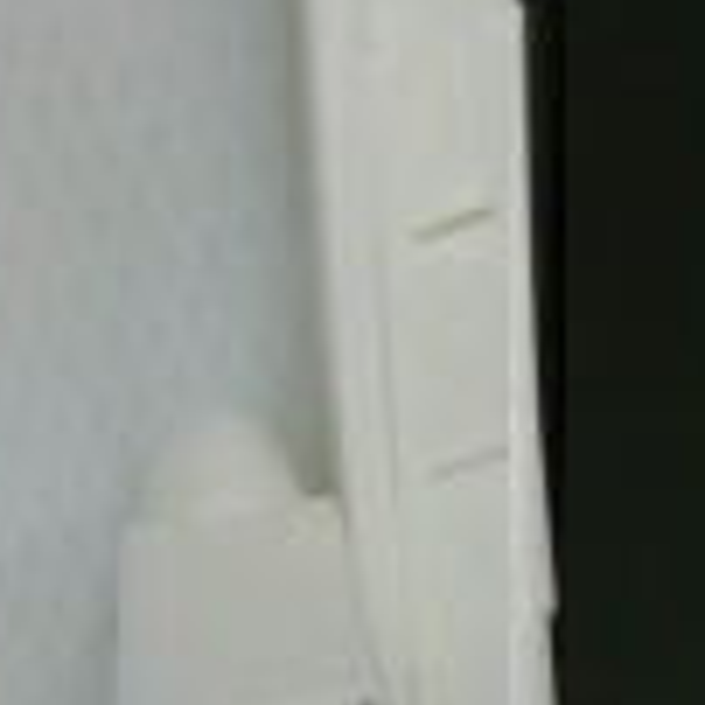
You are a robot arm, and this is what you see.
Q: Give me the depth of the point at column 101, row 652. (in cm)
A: 18.0 cm.
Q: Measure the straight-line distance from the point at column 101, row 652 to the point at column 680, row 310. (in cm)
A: Close to 10.3 cm.
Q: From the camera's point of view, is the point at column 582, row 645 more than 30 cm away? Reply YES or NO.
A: NO
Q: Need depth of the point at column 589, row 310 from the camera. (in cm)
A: Around 19.0 cm.
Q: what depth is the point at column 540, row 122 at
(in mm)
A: Maybe 184 mm.
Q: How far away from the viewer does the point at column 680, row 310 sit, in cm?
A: About 19.3 cm.
